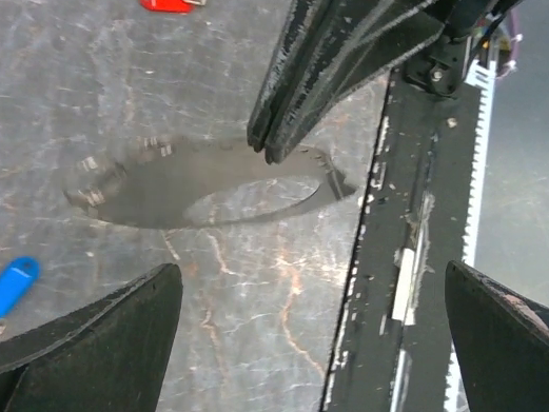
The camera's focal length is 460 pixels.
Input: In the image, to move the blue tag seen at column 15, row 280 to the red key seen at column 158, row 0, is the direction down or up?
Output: up
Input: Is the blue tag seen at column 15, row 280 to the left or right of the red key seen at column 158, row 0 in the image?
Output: left
